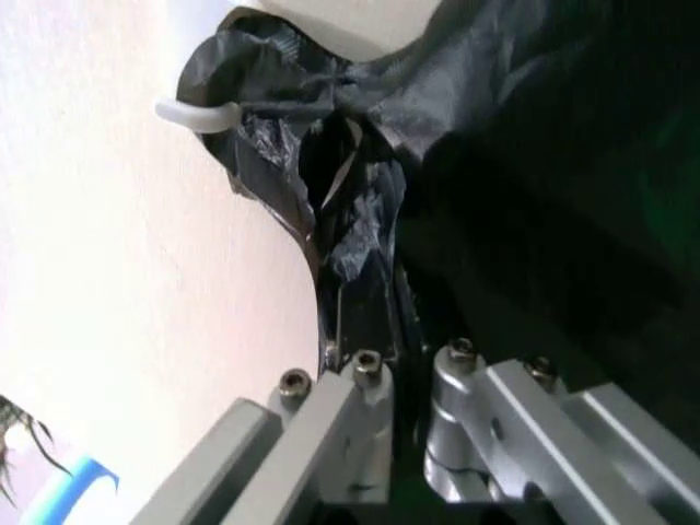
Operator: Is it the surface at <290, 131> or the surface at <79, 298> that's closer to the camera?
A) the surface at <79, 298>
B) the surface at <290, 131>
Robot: B) the surface at <290, 131>
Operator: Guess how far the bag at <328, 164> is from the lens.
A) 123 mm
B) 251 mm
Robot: A) 123 mm
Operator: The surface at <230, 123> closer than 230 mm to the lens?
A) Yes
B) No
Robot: A) Yes
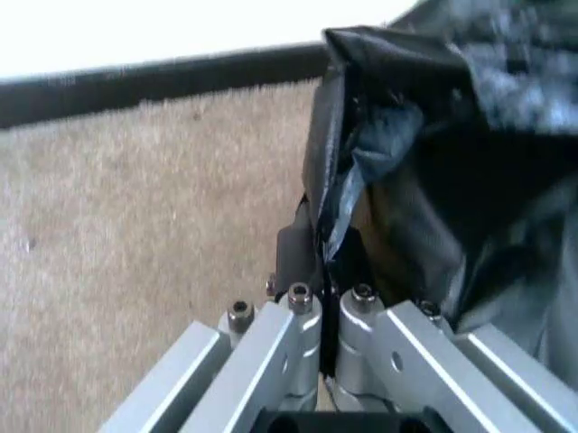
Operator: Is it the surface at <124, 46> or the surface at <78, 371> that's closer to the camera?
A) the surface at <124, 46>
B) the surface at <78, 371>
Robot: B) the surface at <78, 371>
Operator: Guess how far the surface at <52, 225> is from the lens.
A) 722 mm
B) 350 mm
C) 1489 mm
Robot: B) 350 mm
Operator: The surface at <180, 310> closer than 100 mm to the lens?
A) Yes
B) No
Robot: B) No
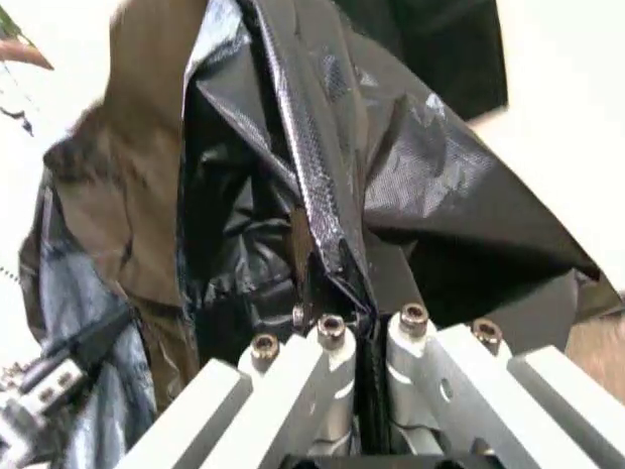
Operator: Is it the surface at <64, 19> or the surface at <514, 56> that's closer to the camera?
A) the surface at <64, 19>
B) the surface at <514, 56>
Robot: B) the surface at <514, 56>
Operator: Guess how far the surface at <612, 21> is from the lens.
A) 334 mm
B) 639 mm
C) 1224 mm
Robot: A) 334 mm
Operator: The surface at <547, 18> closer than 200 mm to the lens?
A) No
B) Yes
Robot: A) No
